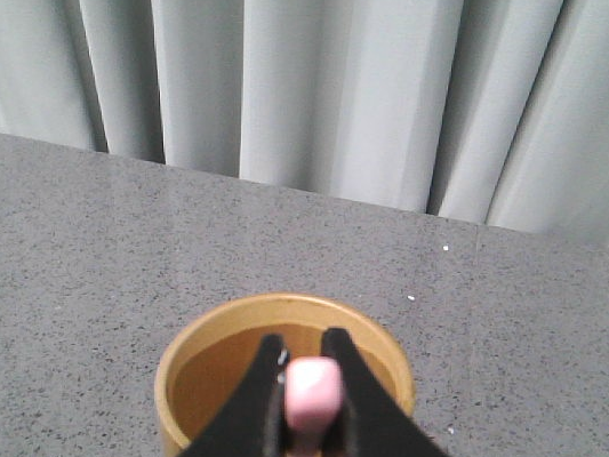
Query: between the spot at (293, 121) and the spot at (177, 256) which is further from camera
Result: spot at (293, 121)
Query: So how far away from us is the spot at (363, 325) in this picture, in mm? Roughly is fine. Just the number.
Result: 207
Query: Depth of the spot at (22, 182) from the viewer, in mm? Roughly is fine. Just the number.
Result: 528
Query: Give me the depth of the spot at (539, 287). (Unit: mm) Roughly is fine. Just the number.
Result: 446
